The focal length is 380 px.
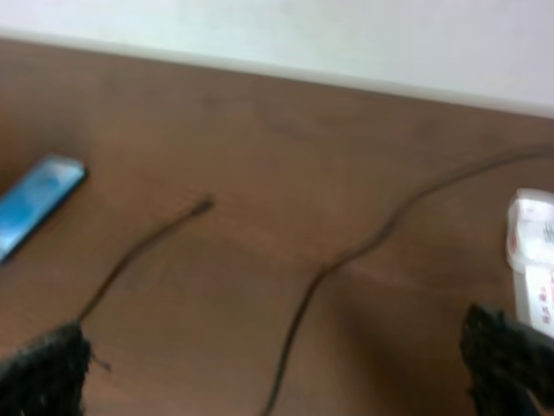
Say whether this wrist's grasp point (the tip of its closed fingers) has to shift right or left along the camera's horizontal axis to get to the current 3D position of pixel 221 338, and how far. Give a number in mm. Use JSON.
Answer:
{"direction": "left", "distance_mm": 49}

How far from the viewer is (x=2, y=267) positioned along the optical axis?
408 millimetres

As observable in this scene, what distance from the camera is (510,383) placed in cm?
8.2

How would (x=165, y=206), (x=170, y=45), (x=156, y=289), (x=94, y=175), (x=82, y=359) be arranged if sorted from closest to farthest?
(x=82, y=359), (x=156, y=289), (x=165, y=206), (x=94, y=175), (x=170, y=45)

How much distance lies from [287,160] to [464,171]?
22.7 centimetres

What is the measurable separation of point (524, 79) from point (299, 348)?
485 mm

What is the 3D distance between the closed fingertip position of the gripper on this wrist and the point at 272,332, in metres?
0.275

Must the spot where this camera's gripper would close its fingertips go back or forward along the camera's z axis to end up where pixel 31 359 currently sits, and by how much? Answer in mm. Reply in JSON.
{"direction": "back", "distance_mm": 21}

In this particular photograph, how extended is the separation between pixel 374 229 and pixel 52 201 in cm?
39.7

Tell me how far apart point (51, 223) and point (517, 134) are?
63.0 cm

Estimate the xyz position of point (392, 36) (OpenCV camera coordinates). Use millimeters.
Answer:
(167, -247, 543)

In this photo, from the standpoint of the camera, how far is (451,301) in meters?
0.372

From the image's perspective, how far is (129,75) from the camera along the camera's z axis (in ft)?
2.181

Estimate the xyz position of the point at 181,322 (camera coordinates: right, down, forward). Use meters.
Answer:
(-0.093, 0.113, 0.363)

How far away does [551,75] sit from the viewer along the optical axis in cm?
51.7

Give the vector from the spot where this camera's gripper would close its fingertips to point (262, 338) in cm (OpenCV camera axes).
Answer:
(-1.0, 8.8, 25.8)

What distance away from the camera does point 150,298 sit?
0.381 meters

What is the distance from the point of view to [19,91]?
646mm

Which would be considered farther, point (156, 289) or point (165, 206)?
point (165, 206)

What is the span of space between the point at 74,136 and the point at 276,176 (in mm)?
321

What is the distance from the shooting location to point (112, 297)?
0.382 meters

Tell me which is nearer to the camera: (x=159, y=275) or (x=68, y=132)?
(x=159, y=275)

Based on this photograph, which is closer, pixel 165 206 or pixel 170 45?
pixel 165 206

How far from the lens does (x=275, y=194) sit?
1.540 feet

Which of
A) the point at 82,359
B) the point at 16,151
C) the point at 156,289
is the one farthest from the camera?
the point at 16,151

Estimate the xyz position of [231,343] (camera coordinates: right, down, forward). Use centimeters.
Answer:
(-4.3, 12.7, 35.0)

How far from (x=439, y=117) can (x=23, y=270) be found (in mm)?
582
